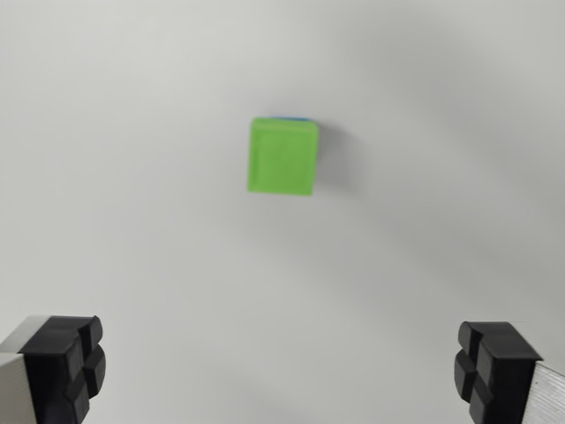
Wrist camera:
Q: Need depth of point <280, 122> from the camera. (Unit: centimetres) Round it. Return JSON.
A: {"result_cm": 39}
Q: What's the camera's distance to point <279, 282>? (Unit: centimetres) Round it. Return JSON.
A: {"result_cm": 50}
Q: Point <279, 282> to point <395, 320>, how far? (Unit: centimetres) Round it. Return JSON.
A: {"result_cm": 14}
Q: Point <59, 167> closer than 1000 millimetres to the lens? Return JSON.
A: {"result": true}
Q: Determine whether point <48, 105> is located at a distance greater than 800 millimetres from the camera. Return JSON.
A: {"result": false}
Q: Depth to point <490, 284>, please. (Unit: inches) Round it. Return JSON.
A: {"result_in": 20}
